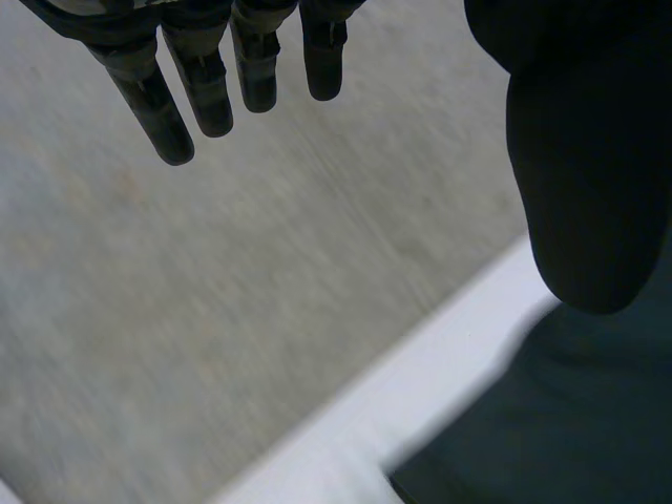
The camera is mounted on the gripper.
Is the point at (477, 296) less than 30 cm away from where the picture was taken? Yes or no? no
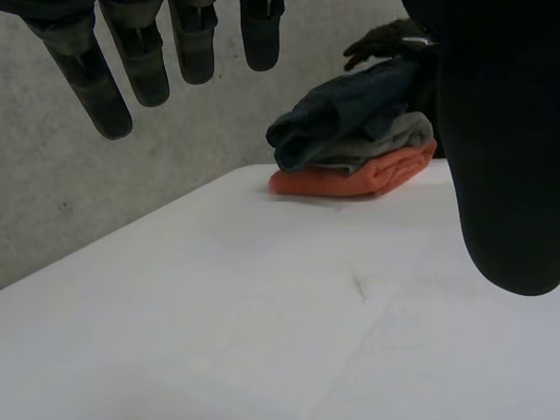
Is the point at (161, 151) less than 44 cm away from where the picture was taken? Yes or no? no
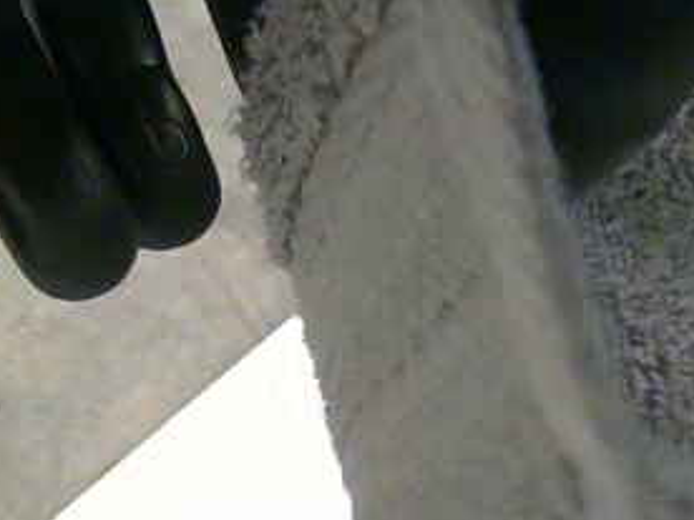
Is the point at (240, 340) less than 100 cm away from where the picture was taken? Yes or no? yes
